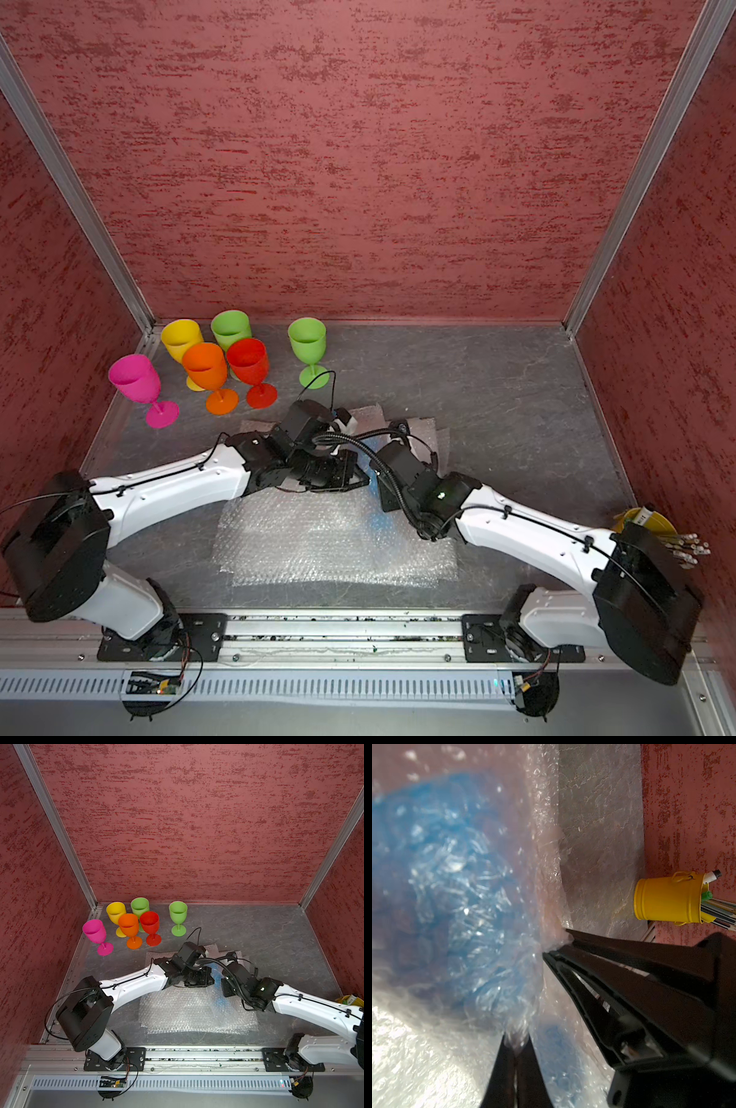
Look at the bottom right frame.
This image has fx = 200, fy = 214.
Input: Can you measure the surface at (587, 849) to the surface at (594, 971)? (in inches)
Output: Somewhere around 10.7in.
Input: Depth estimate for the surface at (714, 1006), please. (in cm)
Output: 10.1cm or so.
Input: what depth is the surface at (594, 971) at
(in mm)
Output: The depth is 106mm.
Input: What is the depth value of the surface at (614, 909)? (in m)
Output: Around 0.435m.
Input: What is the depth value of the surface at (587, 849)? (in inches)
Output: Maybe 13.4in.
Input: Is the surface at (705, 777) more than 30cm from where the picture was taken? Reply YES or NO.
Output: YES
